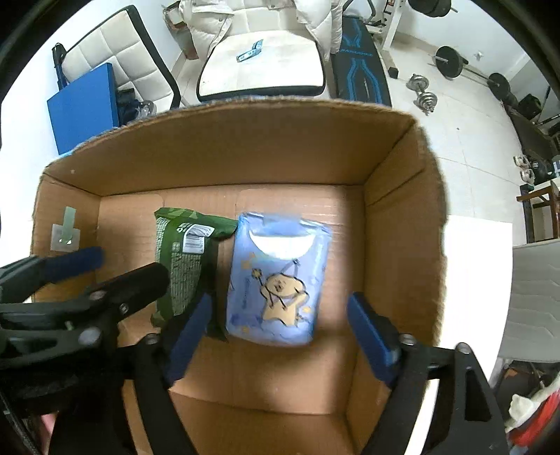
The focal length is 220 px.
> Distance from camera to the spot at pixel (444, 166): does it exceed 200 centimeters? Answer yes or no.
no
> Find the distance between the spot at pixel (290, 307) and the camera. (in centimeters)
The spot at pixel (290, 307) has a depth from the camera of 15.8 centimeters.
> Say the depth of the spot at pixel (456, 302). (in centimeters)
The spot at pixel (456, 302) appears at a camera distance of 18.3 centimeters.
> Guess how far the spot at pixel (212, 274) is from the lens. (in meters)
In camera coordinates, the spot at pixel (212, 274) has a depth of 0.177 meters.
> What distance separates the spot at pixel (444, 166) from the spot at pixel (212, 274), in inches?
The actual distance between the spot at pixel (444, 166) and the spot at pixel (212, 274) is close to 51.4 inches.
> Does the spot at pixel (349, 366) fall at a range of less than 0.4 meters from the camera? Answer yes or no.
yes
